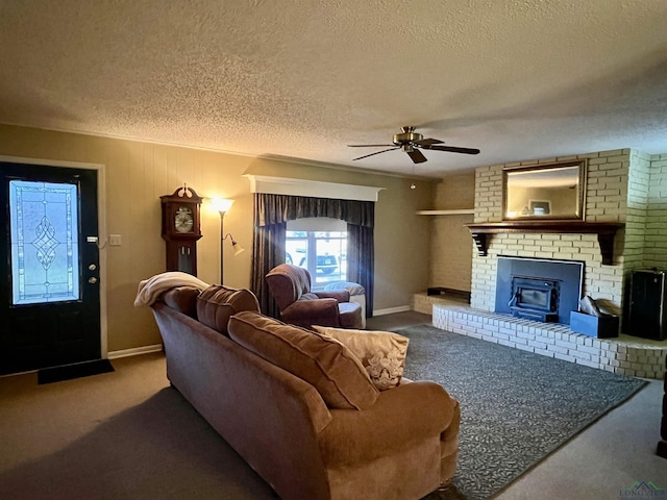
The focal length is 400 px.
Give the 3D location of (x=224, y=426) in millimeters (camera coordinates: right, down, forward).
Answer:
(-667, 1081, 2422)

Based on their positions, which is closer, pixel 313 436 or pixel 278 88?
pixel 313 436

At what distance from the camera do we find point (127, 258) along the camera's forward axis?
411cm

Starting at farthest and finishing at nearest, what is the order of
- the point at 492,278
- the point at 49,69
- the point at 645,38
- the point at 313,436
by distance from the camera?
the point at 492,278 > the point at 49,69 > the point at 645,38 > the point at 313,436

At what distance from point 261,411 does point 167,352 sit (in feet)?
5.75

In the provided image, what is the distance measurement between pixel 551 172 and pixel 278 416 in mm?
4623

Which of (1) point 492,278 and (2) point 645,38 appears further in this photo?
(1) point 492,278

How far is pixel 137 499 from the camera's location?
2.01 meters

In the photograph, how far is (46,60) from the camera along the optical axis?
222 cm

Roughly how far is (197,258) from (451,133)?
3038 mm

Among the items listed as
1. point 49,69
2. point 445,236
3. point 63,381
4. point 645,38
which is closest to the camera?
point 645,38

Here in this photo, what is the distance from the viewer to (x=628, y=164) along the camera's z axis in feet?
13.8

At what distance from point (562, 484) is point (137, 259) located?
4.05 meters

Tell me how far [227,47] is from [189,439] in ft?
7.75

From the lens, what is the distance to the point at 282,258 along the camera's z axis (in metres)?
5.21

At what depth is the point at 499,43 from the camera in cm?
194

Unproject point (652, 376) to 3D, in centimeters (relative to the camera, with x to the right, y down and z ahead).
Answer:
(305, 121, 378)

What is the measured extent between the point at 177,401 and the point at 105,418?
0.49 meters

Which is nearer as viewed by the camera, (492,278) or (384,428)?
(384,428)

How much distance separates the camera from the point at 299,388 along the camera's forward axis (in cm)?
155

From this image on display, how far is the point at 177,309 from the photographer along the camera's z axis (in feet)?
9.29

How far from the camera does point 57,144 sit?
3711 millimetres

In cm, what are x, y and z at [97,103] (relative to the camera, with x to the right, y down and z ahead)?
(-178, -110, 298)
